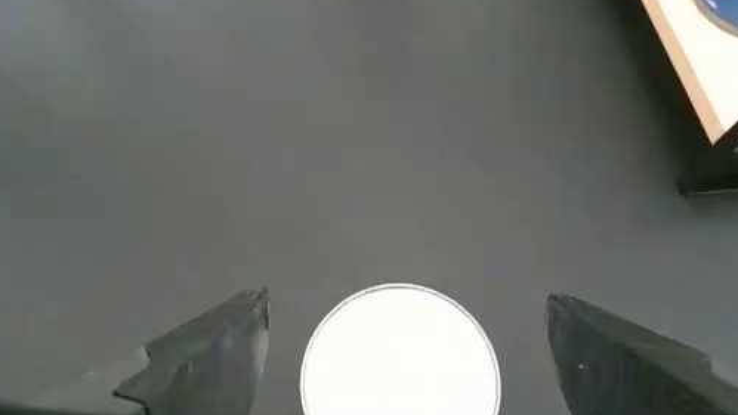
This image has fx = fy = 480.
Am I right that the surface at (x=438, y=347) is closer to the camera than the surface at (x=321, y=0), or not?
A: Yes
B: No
A
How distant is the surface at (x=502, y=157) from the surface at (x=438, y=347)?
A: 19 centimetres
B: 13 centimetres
B
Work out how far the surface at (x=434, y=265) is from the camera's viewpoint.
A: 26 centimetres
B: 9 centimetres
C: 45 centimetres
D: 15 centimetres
A
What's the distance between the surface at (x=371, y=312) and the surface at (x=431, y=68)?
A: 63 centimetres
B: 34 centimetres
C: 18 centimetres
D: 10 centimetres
C
